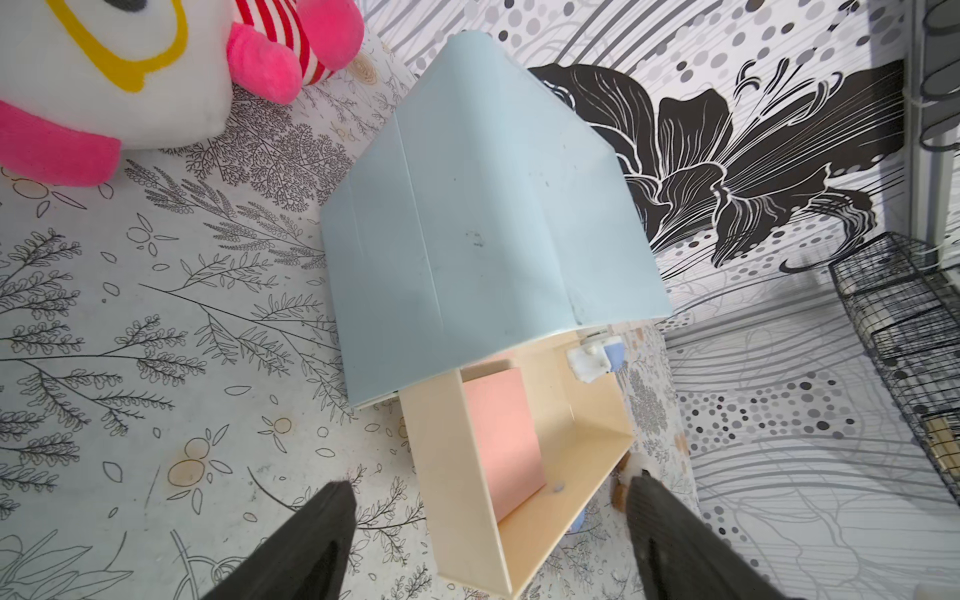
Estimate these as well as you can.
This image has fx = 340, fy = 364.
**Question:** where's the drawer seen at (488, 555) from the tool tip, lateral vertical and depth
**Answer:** Looks like 1 millimetre right, 69 millimetres down and 22 millimetres forward.

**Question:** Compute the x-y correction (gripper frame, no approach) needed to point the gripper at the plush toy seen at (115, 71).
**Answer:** To center the plush toy seen at (115, 71) on the tool axis, the gripper moves 147 millimetres left and 104 millimetres up.

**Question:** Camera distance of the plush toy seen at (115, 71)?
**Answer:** Maybe 134 millimetres.

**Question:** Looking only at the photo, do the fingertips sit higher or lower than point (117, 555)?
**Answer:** In the photo, the fingertips appear higher than point (117, 555).

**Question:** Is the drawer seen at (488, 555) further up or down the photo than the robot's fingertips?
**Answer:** The drawer seen at (488, 555) is further down in the photo.

